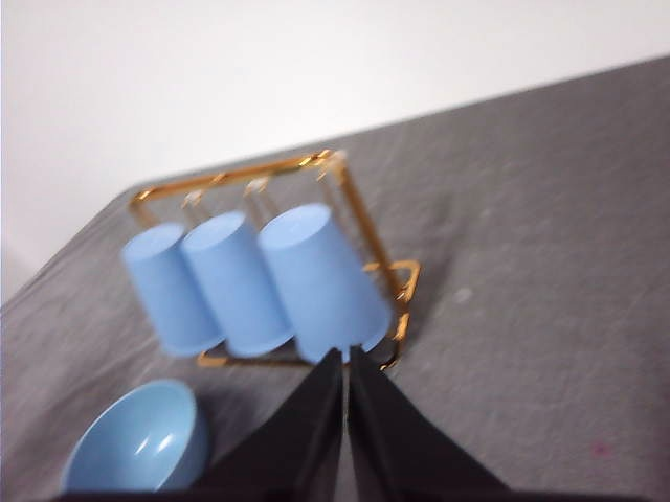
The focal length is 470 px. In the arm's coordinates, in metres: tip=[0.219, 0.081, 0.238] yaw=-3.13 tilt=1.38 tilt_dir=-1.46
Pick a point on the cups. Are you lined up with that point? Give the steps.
Cups: pixel (319, 276)
Spot straight below the gripper: below the picture
Offset right in the picture ≈ -0.062 m
Offset up in the picture ≈ 0.184 m
Picture right, in the arm's axes = (cos(yaw), sin(yaw)) = (cos(-3.13), sin(-3.13)) = (-1.000, -0.012)
Picture up, in the arm's axes = (-sin(yaw), cos(yaw)) = (0.012, -1.000)
Move = offset right · picture right + offset up · picture up = -0.062 · (-1.000, -0.012) + 0.184 · (0.012, -1.000) = (0.064, -0.183) m
Goal = tip + move = (0.219, 0.081) + (0.064, -0.183) = (0.283, -0.102) m
Distance to move = √(0.064² + (-0.183)²) = 0.194 m
Lined up (within 0.02 m)? 0.194 ≥ 0.02, so no
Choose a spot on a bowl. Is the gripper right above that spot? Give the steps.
Bowl: pixel (137, 440)
Spot straight below the gripper: below the picture
Offset right in the picture ≈ -0.285 m
Offset up in the picture ≈ 0.171 m
Picture right, in the arm's axes = (cos(yaw), sin(yaw)) = (cos(-3.13), sin(-3.13)) = (-1.000, -0.012)
Picture up, in the arm's axes = (-sin(yaw), cos(yaw)) = (0.012, -1.000)
Move = offset right · picture right + offset up · picture up = -0.285 · (-1.000, -0.012) + 0.171 · (0.012, -1.000) = (0.287, -0.168) m
Goal = tip + move = (0.219, 0.081) + (0.287, -0.168) = (0.506, -0.087) m
Distance to move = √(0.287² + (-0.168)²) = 0.333 m
Lined up (within 0.02 m)? 0.333 ≥ 0.02, so no
